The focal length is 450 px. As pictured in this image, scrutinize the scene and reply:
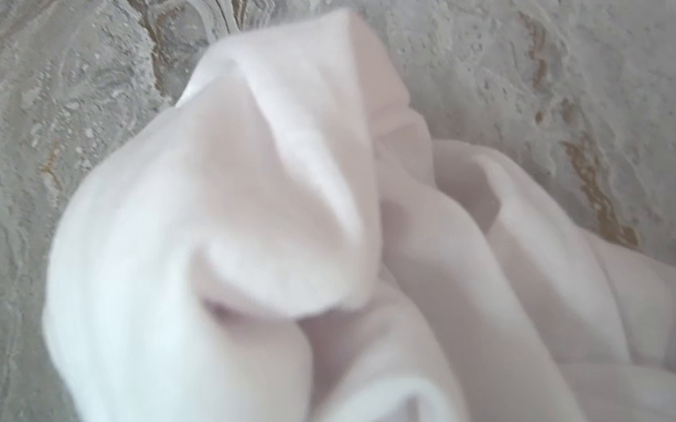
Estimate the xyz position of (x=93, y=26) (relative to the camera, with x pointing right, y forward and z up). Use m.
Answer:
(-0.104, 0.170, 0.074)

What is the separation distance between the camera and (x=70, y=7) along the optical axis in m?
0.173

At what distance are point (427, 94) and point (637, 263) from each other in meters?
0.073

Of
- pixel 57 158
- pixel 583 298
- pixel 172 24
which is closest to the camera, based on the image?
pixel 583 298

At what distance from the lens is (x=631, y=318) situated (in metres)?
0.129

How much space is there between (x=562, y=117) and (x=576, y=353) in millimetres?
76

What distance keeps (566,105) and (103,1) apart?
185 millimetres

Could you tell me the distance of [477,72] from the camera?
17.1 cm

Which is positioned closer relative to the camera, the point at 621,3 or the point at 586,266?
the point at 586,266

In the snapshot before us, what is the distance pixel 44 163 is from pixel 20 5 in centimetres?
8.3

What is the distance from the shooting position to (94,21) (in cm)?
17.1

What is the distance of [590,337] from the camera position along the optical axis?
12.5cm

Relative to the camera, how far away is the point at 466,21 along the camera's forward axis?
0.588 ft

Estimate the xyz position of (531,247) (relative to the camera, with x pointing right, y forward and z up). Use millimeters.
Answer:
(45, 126, -8)

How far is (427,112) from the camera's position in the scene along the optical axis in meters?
0.164

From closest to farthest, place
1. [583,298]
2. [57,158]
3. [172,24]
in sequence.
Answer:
[583,298]
[57,158]
[172,24]

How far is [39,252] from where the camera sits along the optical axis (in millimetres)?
137

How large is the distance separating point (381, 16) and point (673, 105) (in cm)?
9.8

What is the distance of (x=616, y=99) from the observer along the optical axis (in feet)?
0.559

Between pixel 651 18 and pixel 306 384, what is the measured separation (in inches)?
7.30

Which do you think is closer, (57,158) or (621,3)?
(57,158)

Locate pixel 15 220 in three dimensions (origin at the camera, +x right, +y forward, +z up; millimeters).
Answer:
(-113, 140, -4)
